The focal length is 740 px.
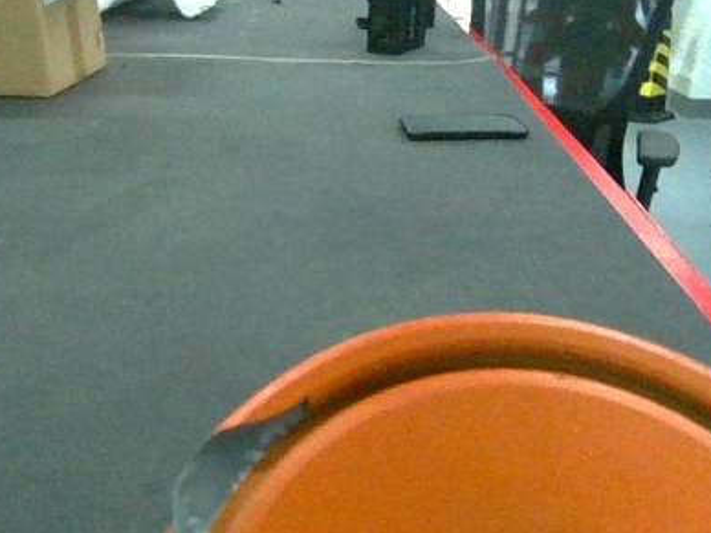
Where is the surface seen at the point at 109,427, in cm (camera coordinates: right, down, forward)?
(-15.3, 10.0, 44.3)

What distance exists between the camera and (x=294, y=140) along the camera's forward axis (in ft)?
3.303

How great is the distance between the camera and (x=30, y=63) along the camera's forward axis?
1137mm

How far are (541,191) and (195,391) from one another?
533 mm

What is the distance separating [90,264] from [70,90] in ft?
2.247

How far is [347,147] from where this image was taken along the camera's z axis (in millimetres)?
990

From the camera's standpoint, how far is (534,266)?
0.692 metres

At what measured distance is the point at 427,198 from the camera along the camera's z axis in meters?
0.835

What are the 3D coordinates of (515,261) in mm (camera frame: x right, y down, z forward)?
(148, -4, 698)

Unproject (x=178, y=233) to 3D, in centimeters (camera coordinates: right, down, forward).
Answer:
(-17.4, -3.2, 71.8)

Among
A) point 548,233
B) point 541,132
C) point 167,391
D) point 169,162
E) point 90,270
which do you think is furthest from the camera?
point 541,132

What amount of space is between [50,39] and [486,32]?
3.934 ft

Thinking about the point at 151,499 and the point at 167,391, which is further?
the point at 167,391

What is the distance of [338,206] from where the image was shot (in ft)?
2.643

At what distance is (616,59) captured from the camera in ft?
6.197

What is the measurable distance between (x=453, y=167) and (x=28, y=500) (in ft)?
2.216

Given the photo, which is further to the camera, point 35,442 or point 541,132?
point 541,132

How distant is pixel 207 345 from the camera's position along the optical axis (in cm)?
53.4

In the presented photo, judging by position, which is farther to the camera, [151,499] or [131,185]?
[131,185]

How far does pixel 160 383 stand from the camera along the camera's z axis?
486 millimetres

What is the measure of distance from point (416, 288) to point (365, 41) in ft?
3.940

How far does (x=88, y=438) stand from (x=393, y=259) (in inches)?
13.41

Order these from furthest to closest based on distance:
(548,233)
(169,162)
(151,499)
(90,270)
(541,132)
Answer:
(541,132)
(169,162)
(548,233)
(90,270)
(151,499)
